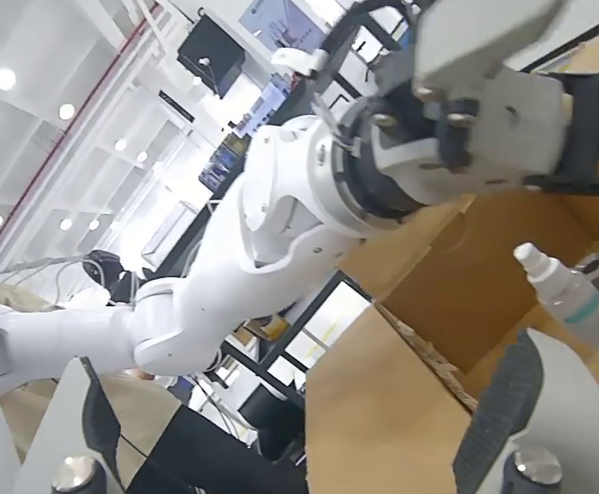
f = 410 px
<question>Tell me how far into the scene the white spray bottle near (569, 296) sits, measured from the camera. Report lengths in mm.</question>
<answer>The camera is separated from the white spray bottle near (569, 296) by 313 mm.</answer>
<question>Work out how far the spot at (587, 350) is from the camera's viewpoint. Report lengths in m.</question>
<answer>Along the camera's viewing axis, the spot at (587, 350) is 0.362 m out.</answer>
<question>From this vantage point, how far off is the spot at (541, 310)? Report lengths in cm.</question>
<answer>The camera sees the spot at (541, 310) at a depth of 46.2 cm.</answer>
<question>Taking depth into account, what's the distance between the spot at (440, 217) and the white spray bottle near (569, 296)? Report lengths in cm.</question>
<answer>The segment joining the spot at (440, 217) and the white spray bottle near (569, 296) has a length of 19.1 cm.</answer>
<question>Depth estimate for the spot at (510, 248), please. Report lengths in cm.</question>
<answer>The estimated depth of the spot at (510, 248) from the camera is 47.6 cm.</answer>
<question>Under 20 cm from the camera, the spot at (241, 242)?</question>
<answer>Nope.</answer>
